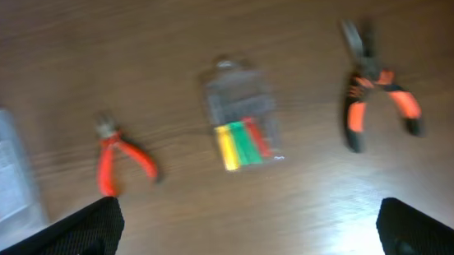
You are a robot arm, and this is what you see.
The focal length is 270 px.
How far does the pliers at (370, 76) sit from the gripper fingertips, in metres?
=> 0.288 m
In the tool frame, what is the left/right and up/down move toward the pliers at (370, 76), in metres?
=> right 0.148 m; down 0.024 m
